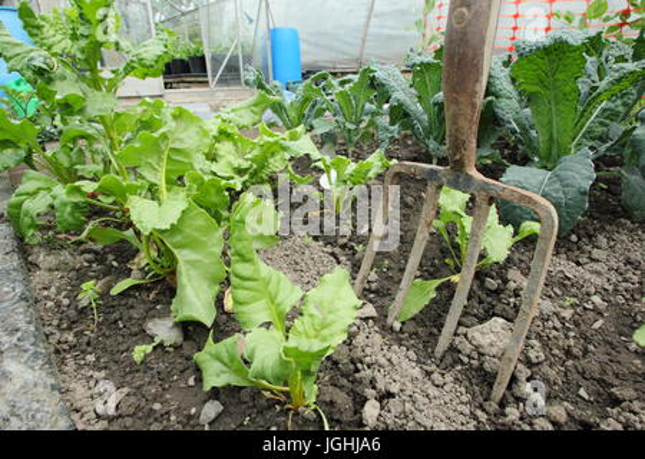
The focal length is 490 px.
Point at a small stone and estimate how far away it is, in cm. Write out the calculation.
Position in the image: (490, 336)
Edge pixels: (470, 343), (510, 329)
Span in pixels = sqrt((510 - 470)^2 + (343 - 329)^2) = 42 px
True span: about 4.9 cm
Distance from the camera = focal length * true span / span in pixels = 490 * 4.9 / 42 = 57.2 cm
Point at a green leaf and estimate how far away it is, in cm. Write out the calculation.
Position in the image: (255, 277)
Edge pixels: (235, 205), (280, 330)
Span in pixels = sqrt((280 - 235)^2 + (330 - 205)^2) = 133 px
True span: about 13.3 cm
Distance from the camera = focal length * true span / span in pixels = 490 * 13.3 / 133 = 49.0 cm
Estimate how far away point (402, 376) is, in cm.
54.0
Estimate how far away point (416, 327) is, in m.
0.604
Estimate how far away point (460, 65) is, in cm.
48.3
